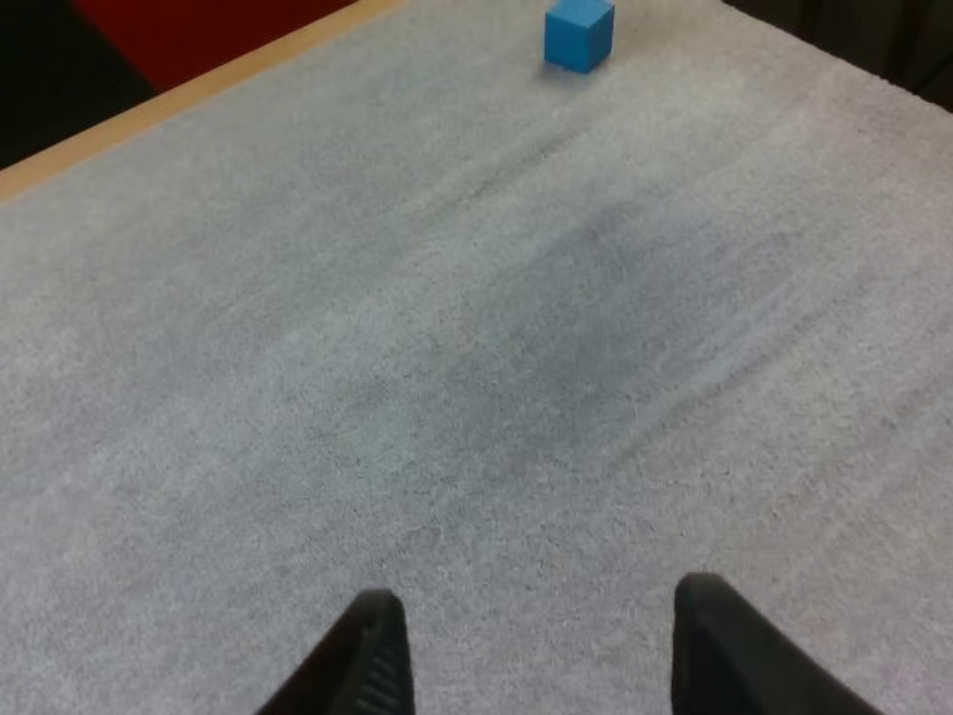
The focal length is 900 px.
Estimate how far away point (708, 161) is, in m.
0.641
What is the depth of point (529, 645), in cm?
43.0
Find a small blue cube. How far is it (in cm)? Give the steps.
Pixel: (578, 33)
Endpoints: (544, 36), (612, 36)
Size in the image = 612 - 544 = 68 px
True size ≈ 5.3 cm
Depth = focal length · true size / size in the image = 900 · 5.3 / 68 = 70.1 cm
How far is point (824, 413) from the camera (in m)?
0.505
